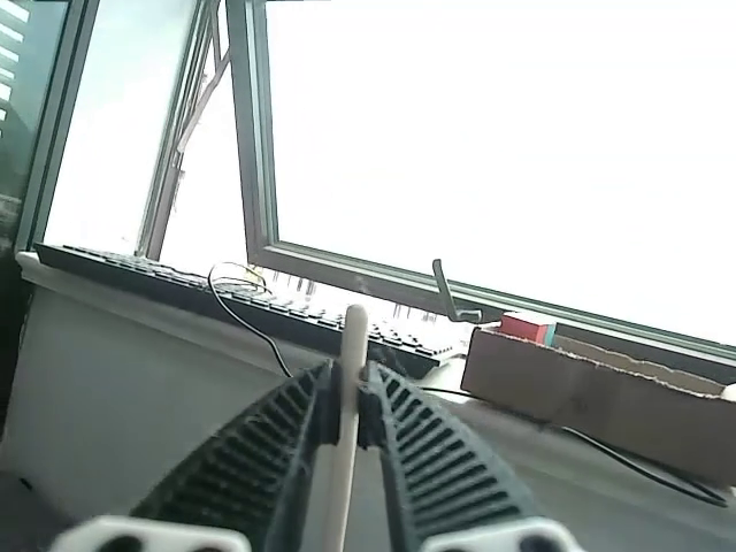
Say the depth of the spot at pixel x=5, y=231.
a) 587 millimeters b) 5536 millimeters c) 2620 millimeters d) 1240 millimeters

a) 587 millimeters

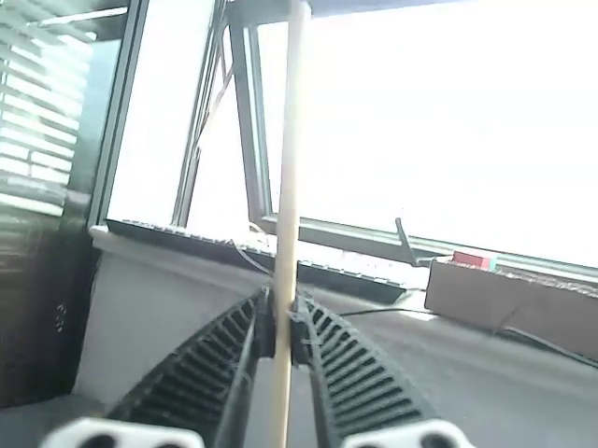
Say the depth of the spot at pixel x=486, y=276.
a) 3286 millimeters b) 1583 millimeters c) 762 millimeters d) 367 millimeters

d) 367 millimeters

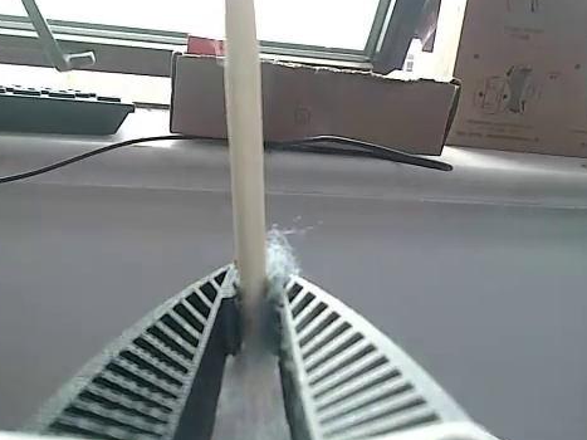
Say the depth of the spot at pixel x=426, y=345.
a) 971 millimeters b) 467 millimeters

b) 467 millimeters

